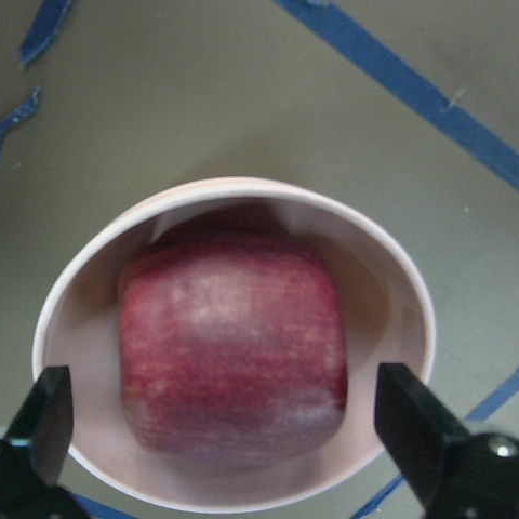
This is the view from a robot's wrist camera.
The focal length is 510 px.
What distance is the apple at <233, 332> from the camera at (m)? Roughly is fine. ~0.13 meters.
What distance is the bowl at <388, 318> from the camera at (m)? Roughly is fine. ~0.16 meters.
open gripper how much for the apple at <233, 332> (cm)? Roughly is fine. ~6 centimeters.
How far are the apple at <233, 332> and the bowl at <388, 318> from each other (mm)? ~57 millimeters.
